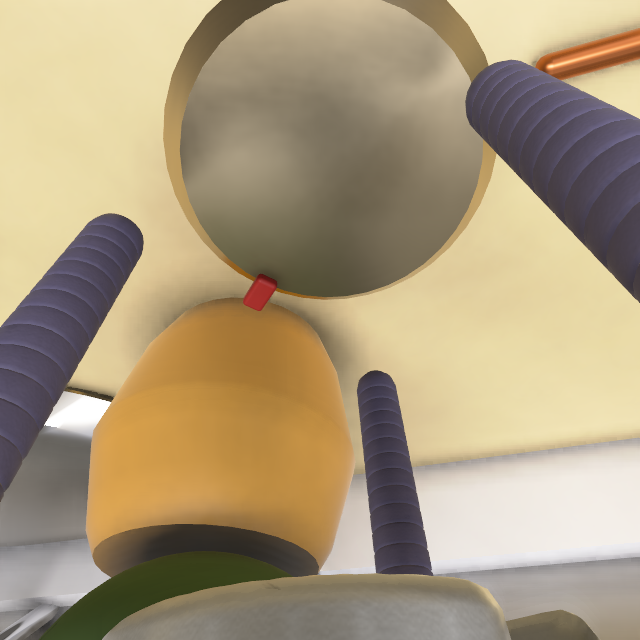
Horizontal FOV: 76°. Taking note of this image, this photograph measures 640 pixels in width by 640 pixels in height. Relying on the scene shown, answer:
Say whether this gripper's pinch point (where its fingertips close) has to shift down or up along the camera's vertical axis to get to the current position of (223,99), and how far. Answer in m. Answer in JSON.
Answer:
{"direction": "up", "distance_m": 0.052}

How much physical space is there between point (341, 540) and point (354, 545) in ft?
0.06

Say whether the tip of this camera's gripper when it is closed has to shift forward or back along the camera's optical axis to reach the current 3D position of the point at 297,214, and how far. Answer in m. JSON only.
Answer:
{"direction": "forward", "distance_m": 0.023}

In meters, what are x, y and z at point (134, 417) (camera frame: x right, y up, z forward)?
(-0.120, -0.063, 0.262)

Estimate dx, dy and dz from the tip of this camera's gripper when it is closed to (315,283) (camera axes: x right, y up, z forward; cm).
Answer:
(-0.4, -0.5, 4.6)

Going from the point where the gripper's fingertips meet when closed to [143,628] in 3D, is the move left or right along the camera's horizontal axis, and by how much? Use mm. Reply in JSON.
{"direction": "left", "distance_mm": 20}

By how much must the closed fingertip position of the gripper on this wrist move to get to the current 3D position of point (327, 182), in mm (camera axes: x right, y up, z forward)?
(1, 31, 15)

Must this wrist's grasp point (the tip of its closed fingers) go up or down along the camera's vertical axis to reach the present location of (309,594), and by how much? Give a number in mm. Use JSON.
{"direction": "down", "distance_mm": 47}

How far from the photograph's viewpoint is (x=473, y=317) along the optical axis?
38.5cm

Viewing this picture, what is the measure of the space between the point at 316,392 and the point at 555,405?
33.5 cm

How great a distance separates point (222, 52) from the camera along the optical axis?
126 mm

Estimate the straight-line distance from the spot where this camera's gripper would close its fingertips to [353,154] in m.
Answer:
0.04

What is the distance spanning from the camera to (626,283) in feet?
0.17

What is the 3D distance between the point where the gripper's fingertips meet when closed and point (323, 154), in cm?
3.9

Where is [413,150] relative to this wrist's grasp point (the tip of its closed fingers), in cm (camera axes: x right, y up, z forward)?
(3.2, 4.0, 0.7)

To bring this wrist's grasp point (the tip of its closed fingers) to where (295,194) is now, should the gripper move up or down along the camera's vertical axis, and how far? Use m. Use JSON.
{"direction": "up", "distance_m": 0.027}

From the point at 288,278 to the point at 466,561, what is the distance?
1.541 feet

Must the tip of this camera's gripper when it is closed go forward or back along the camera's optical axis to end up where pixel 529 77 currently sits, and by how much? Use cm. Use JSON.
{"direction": "back", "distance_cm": 5.8}

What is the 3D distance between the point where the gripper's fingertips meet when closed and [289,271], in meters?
0.04

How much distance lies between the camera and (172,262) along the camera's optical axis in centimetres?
34.3
